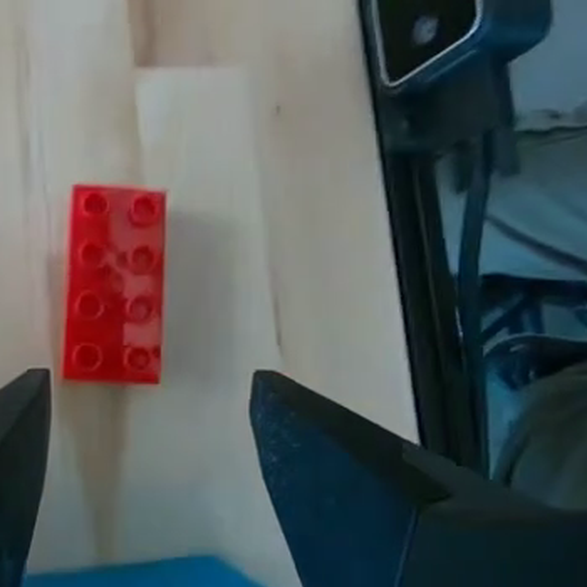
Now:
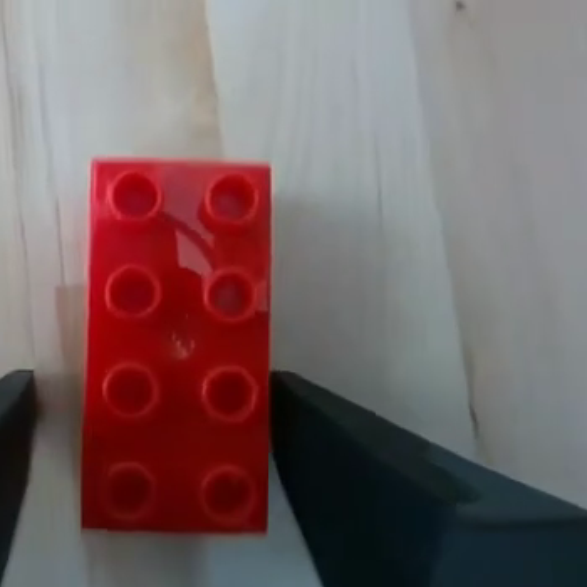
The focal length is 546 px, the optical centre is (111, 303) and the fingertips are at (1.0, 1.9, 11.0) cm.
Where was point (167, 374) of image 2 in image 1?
[108, 298]
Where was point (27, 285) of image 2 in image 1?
[28, 252]
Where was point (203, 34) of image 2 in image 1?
[134, 112]
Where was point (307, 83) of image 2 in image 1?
[192, 146]
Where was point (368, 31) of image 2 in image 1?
[227, 118]
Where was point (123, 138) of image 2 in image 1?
[86, 171]
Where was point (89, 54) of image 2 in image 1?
[68, 121]
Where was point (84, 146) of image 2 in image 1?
[64, 174]
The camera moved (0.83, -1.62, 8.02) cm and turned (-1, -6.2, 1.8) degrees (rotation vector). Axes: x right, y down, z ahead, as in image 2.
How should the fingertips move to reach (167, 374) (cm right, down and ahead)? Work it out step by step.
Same point in image 1: (108, 298)
Lens distortion: small
Without the rotation = (108, 298) rotated by (1, 6.2, -1.8) degrees = (167, 288)
Parallax in y = 288 - 374 = -86 px
Pixels from centre = 288 - 303 = -15 px
Depth = (focal length * move down - pixels from centre * move ahead) / parallax = (546 * (-1.62) - (-15) * 8.02) / (-86) = (-884.52 - (-120.3)) / (-86) = -764.22 / (-86) = 8.9 cm
Right of the camera = (x - centre x) * depth / focal length = (167 - 111) * 8.9 / 546 = 0.9 cm
Down from the camera = (y - centre y) * depth / focal length = (374 - 303) * 8.9 / 546 = 1.2 cm
Offset = (right, down, depth) - fingertips = (0.9, 1.2, 8.9) - (1.0, 1.9, 11.0) = (-0.1, -0.7, -2.1) cm
Would the fingertips close on that exact spot? maybe
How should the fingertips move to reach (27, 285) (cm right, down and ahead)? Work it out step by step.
Same point in image 1: (28, 252)
Lens distortion: small
Without the rotation = (28, 252) rotated by (1, 6.2, -1.8) degrees = (86, 245)
Parallax in x = 86 - 27 = 59 px
Pixels from centre = 86 - 111 = -25 px
Depth = (focal length * move right - pixels from centre * move ahead) / parallax = (546 * 0.83 - (-25) * 8.02) / 59 = (453.18 - (-200.5)) / 59 = 653.68 / 59 = 11.1 cm
Right of the camera = (x - centre x) * depth / focal length = (27 - 111) * 11.1 / 546 = -1.7 cm
Down from the camera = (y - centre y) * depth / focal length = (285 - 303) * 11.1 / 546 = -0.4 cm
Offset = (right, down, depth) - fingertips = (-1.7, -0.4, 11.1) - (1.0, 1.9, 11.0) = (-2.7, -2.3, 0.1) cm
Would the fingertips close on that exact spot? no
